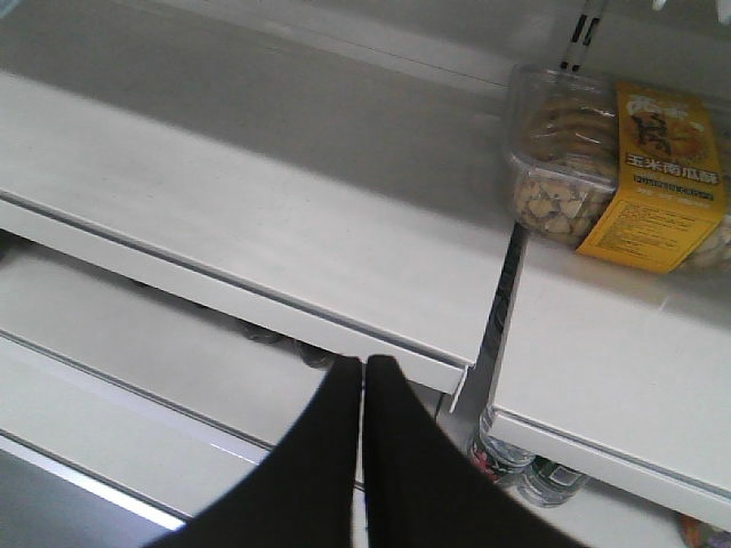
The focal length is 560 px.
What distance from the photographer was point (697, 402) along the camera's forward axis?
394mm

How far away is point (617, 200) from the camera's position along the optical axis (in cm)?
40.4

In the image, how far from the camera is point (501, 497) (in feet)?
0.231

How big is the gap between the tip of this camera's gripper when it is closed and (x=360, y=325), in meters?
0.299

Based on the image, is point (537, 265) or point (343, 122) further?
point (343, 122)

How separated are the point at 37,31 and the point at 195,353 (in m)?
0.451

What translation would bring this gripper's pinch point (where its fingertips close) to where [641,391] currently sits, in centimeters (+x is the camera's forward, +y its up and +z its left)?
(27.5, -6.3, -18.9)

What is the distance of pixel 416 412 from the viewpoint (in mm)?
93

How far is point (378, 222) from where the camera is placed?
48.7cm

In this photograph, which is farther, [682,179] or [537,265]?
[537,265]

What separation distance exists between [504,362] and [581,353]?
2.36 inches

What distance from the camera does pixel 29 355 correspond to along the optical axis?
29.25 inches

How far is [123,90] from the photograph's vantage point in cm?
61.2

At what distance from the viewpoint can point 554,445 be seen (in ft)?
1.223

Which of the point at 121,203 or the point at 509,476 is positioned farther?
the point at 509,476

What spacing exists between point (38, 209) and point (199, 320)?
32.6cm

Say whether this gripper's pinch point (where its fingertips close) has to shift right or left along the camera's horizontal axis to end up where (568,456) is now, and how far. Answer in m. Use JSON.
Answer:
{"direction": "right", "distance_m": 0.131}

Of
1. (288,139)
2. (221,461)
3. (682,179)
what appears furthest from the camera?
(221,461)

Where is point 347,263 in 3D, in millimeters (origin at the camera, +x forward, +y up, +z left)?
(454, -5, 16)

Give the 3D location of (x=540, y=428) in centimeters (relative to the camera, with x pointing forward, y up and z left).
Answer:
(37.5, -11.3, -11.4)

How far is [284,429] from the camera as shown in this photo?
0.702 metres

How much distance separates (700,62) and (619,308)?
266mm

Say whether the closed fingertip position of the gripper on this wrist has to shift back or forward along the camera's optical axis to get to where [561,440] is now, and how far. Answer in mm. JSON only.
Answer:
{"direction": "forward", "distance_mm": 248}

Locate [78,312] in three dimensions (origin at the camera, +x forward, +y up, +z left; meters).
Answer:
(0.783, -0.076, 0.397)

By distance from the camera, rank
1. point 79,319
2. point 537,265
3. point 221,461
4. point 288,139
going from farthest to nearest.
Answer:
point 79,319 > point 221,461 > point 288,139 > point 537,265

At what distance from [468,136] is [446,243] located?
0.158 meters

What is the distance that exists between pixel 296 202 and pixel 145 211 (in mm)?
126
